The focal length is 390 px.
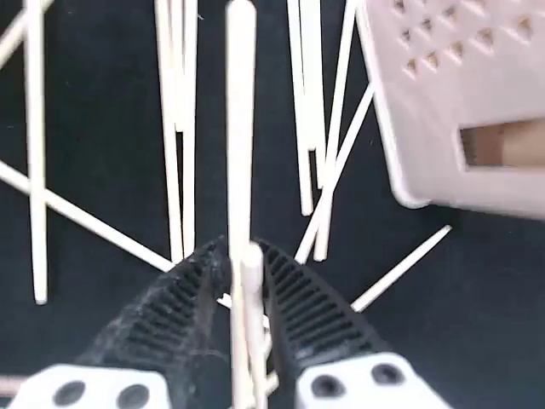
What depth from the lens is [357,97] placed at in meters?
0.228

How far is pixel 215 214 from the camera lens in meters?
0.208

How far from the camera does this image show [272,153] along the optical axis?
21.5 centimetres

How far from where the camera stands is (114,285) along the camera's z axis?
196 millimetres

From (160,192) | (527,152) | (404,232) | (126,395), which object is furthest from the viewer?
(404,232)

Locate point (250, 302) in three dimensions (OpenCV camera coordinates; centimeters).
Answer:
(-0.6, 3.5, 13.0)

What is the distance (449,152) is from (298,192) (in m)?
0.080

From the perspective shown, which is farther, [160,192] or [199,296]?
[160,192]

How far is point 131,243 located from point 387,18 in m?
0.181

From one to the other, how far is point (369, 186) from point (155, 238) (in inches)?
5.04

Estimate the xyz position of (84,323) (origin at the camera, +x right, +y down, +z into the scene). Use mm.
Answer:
(-91, 62, 193)

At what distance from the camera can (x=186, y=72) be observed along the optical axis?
7.78 inches

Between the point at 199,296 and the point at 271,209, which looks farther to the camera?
the point at 271,209

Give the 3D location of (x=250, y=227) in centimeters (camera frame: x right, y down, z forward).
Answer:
(-0.9, 1.6, 21.5)

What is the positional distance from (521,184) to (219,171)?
14.0 cm

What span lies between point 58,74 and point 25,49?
1.7 cm

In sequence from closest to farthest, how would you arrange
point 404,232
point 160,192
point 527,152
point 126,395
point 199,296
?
point 126,395 < point 199,296 < point 527,152 < point 160,192 < point 404,232

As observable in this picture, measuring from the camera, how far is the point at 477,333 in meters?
0.269

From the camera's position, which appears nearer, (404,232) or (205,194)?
(205,194)

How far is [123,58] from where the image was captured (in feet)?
0.619

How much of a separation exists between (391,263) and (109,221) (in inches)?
6.59

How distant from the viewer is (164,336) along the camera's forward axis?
9.1 centimetres

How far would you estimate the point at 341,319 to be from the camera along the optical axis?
0.096m
